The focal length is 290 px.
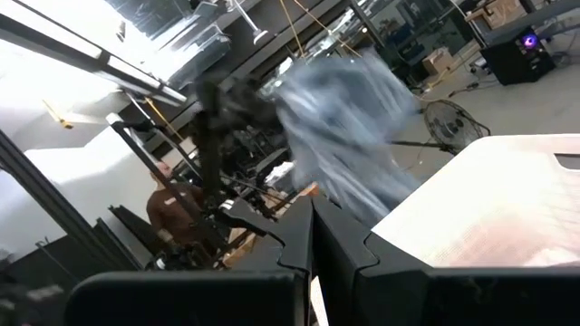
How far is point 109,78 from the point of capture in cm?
235.0

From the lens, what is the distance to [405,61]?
179.12 inches

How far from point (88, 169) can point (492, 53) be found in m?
4.813

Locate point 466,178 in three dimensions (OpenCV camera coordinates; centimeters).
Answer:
(27.7, 2.8, 45.7)

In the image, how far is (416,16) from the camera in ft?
14.411

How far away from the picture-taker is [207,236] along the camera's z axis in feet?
6.604

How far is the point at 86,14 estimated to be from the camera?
219.5 centimetres

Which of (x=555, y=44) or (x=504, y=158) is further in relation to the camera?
(x=555, y=44)

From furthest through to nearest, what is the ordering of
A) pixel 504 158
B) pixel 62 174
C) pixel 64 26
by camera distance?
pixel 62 174 → pixel 64 26 → pixel 504 158

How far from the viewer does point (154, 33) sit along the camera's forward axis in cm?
278.6

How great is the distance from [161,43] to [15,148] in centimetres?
313.9

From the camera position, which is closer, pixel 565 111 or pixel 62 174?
pixel 565 111

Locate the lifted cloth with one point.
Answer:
(344, 127)

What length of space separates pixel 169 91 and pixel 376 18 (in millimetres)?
3156

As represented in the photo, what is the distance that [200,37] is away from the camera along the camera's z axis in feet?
12.326

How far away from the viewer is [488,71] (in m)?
3.624

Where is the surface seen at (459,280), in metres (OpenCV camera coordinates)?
(0.020, 0.014, 0.035)

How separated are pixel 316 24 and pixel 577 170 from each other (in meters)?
4.570
